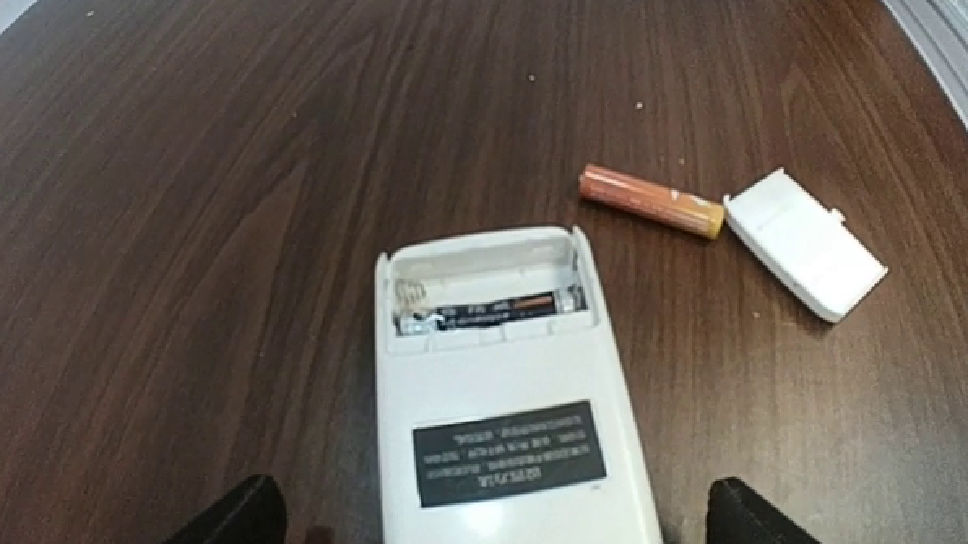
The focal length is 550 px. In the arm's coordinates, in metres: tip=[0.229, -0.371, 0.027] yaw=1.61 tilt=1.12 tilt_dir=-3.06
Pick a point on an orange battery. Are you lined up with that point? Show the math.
Orange battery: pixel (663, 205)
Where the gripper would land if it went straight down: (494, 514)
Error right in the picture ≈ 0.047 m
Error up in the picture ≈ 0.083 m
Picture right, in the arm's axes = (cos(yaw), sin(yaw)) = (cos(1.61), sin(1.61)) = (-0.039, 0.999)
Picture up, in the arm's axes = (-sin(yaw), cos(yaw)) = (-0.999, -0.039)
Move = error right · picture right + error up · picture up = 0.047 · (-0.039, 0.999) + 0.083 · (-0.999, -0.039) = (-0.085, 0.044) m
Goal = tip + move = (0.229, -0.371) + (-0.085, 0.044) = (0.144, -0.327) m
Length of the move = √((-0.085)² + 0.044²) = 0.096 m
Lined up (within 0.02 m)? 0.096 ≥ 0.02, so no
